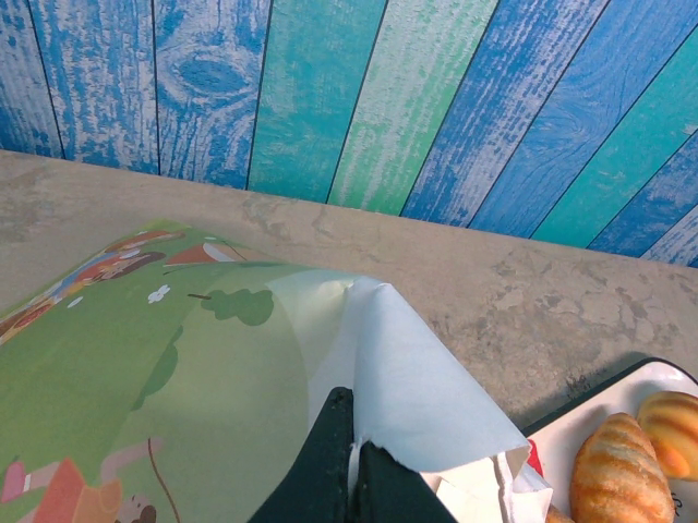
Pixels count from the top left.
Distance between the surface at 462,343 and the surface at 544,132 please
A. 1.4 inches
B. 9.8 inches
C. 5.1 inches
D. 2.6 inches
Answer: B. 9.8 inches
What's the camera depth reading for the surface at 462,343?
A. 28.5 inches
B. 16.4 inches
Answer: B. 16.4 inches
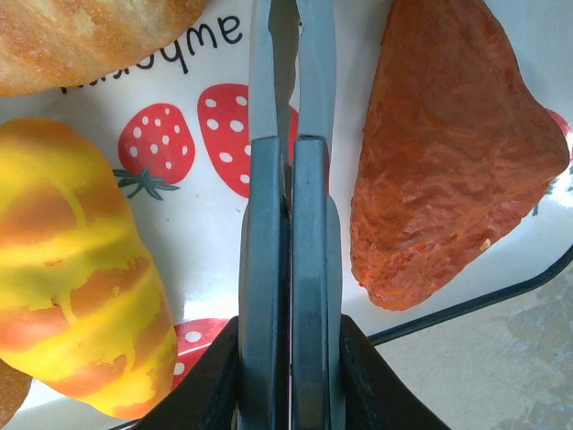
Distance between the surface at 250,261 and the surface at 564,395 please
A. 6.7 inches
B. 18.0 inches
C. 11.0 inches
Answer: C. 11.0 inches
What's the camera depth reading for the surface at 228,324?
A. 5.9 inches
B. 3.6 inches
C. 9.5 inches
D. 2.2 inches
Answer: B. 3.6 inches
